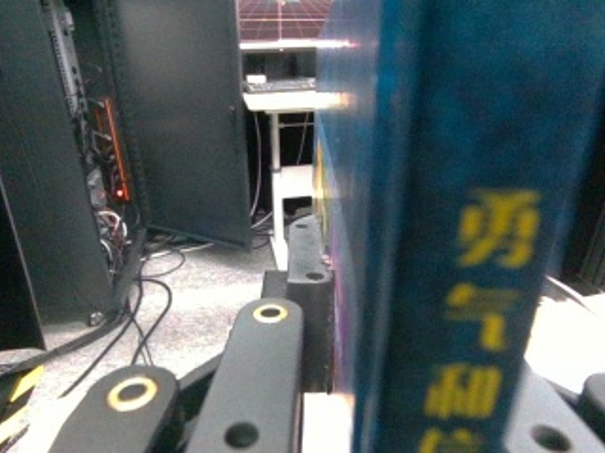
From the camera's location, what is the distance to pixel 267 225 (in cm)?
191.0

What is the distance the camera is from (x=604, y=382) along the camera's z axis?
64 millimetres

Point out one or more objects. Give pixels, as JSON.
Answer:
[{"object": "blue book", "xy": [454, 227]}]

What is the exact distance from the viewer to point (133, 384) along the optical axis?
0.062 meters

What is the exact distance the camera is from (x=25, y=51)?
1080 mm

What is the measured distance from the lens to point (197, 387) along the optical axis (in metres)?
0.072

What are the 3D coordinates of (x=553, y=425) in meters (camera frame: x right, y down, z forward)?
(0.034, 0.027, 0.056)

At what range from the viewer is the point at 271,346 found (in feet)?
0.231

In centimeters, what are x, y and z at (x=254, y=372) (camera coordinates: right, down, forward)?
(-0.8, 2.3, 6.4)

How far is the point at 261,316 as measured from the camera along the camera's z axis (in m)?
0.078

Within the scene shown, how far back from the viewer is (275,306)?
81 millimetres
